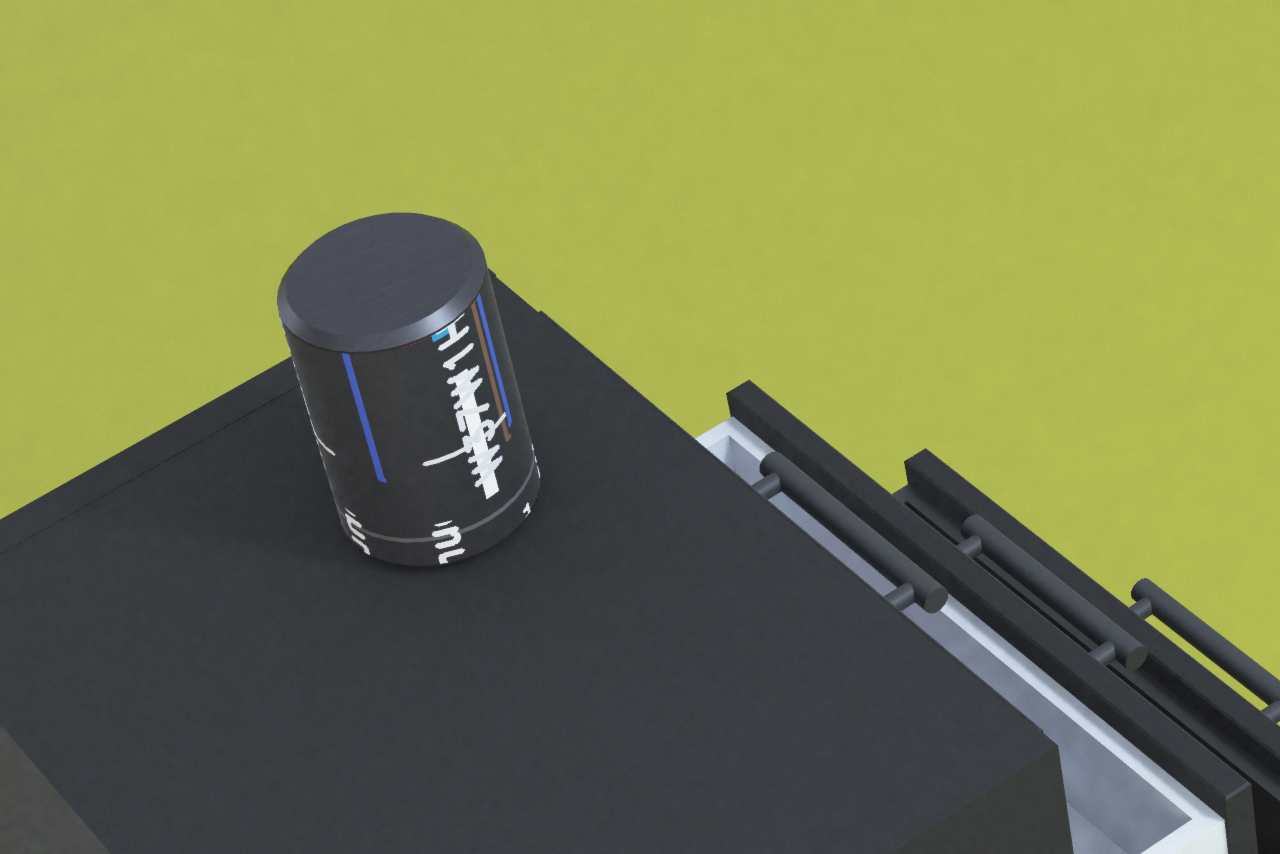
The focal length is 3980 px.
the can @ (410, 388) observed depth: 136 centimetres
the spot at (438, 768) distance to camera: 135 centimetres
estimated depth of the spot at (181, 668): 141 centimetres
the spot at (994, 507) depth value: 169 centimetres
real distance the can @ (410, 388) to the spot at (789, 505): 29 centimetres
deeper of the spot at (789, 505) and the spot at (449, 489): The spot at (789, 505)
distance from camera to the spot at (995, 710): 132 centimetres
